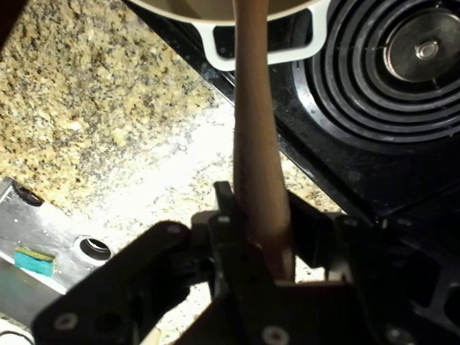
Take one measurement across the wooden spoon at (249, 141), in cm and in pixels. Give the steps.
True size ≈ 1.8 cm
Edge pixels: (234, 143), (276, 138)
Apparent size = √((276 − 234)² + (143 − 138)²) = 42 px
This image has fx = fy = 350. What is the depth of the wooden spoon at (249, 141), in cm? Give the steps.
Depth = focal length × true size / apparent size = 350 × 1.8 / 42 = 15.0 cm
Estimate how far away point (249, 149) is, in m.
0.146
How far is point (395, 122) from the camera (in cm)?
35.5
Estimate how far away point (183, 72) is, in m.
0.432
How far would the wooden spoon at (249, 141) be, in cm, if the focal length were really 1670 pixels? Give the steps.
Depth = focal length × true size / apparent size = 1670 × 1.8 / 42 = 71.6 cm
